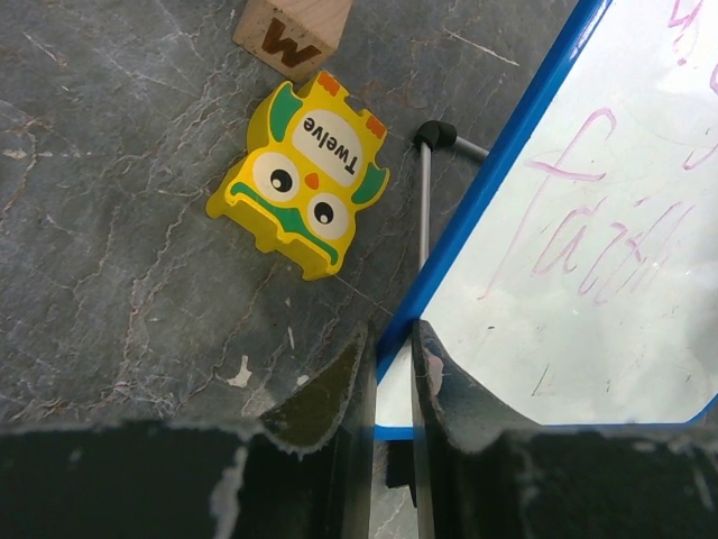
Of the yellow owl toy at pixel (298, 177) and the thin metal leg at pixel (424, 197), the camera is farther from the thin metal leg.
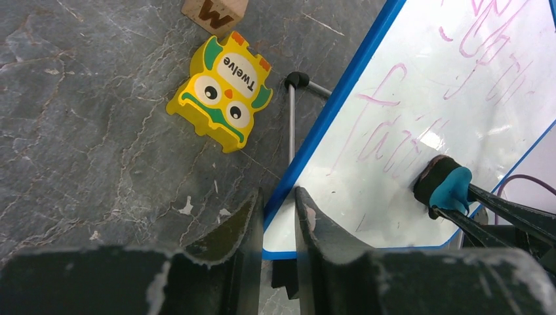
Of the point at (131, 144) and the microphone stand at pixel (290, 125), the camera is farther from the microphone stand at pixel (290, 125).
